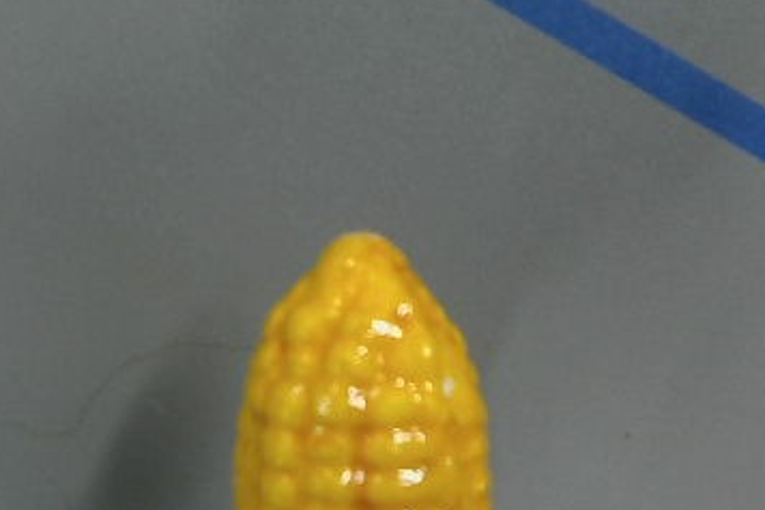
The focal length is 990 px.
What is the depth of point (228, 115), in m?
0.21
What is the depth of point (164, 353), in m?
0.22
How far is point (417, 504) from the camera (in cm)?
12.3
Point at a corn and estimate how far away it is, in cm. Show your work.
Pixel: (362, 446)
Edges: (237, 463), (486, 463)
Size in pixels = 486 - 237 = 249 px
Actual size ≈ 3.3 cm
Distance from the camera = focal length * actual size / size in pixels = 990 * 3.3 / 249 = 13.1 cm
